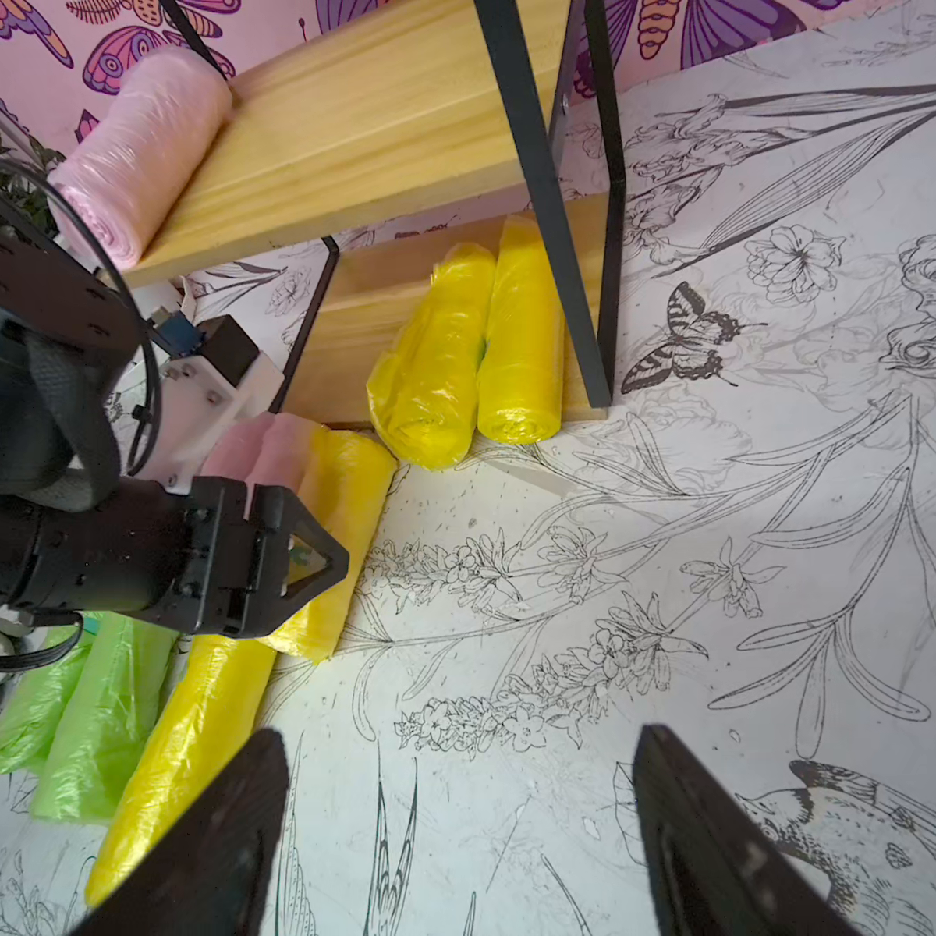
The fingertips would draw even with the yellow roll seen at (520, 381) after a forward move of twenty-four centimetres.
